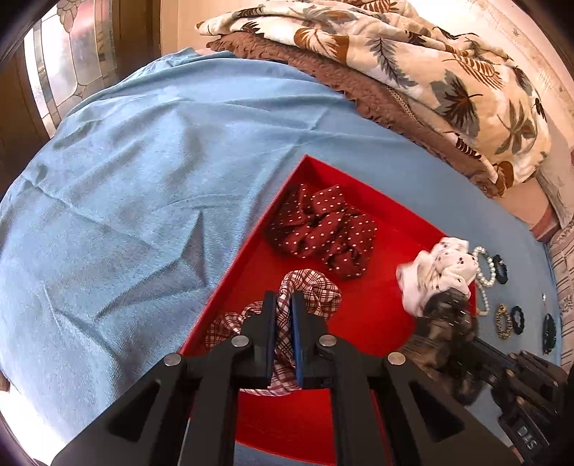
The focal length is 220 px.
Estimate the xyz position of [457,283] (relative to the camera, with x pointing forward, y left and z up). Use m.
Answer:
(0.141, -0.143, -0.035)

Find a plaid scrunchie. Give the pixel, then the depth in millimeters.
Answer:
(312, 287), 133 millimeters

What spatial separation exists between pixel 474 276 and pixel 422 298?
6.1 cm

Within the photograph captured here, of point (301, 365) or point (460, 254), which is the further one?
point (460, 254)

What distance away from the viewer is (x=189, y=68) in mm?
313

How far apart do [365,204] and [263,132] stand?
0.532 ft

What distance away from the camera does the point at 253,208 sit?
20.4 centimetres

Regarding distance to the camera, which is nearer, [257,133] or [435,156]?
[257,133]

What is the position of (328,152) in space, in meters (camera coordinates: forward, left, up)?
(0.275, -0.058, 0.118)

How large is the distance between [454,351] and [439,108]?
1.372ft

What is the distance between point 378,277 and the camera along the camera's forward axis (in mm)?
192

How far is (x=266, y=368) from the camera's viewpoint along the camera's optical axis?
0.068 meters

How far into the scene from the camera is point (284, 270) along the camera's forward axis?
0.175 m

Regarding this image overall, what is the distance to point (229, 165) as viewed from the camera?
227 millimetres

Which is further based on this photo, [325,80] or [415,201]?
[325,80]

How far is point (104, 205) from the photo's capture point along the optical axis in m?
0.170

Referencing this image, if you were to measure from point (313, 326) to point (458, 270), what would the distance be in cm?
15.1

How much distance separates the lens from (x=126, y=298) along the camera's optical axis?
13.5 centimetres
